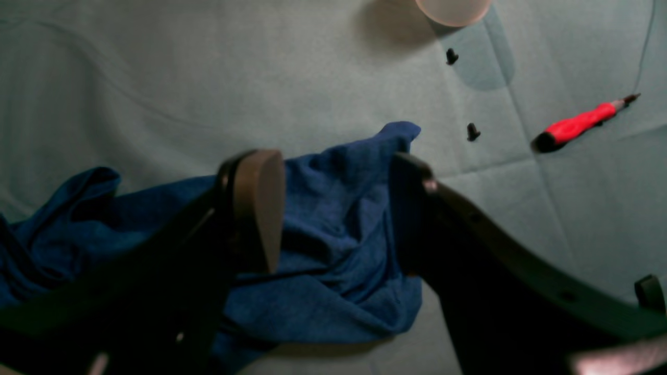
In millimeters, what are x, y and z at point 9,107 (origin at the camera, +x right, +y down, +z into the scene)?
(-275, -68, 236)

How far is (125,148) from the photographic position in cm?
23.6

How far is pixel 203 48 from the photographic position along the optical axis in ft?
0.860

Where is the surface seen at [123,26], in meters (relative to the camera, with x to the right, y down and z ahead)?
(-0.195, -0.149, 0.261)

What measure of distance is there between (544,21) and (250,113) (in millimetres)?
318

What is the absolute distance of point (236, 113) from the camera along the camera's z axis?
251 millimetres

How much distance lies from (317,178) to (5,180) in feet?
0.814

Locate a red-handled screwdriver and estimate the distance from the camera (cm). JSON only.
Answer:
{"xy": [578, 125], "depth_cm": 25.9}

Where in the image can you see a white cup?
(453, 8)

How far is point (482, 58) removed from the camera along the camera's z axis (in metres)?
0.281

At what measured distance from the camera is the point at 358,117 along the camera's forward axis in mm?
257

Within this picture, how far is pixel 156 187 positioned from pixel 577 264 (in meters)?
0.347

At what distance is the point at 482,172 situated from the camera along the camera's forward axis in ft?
0.828

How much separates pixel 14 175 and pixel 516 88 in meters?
0.443

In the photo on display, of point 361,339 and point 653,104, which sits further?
point 653,104

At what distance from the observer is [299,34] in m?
0.274

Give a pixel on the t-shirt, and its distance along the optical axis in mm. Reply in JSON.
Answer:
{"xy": [338, 250], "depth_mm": 212}

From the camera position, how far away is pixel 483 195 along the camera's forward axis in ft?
0.812
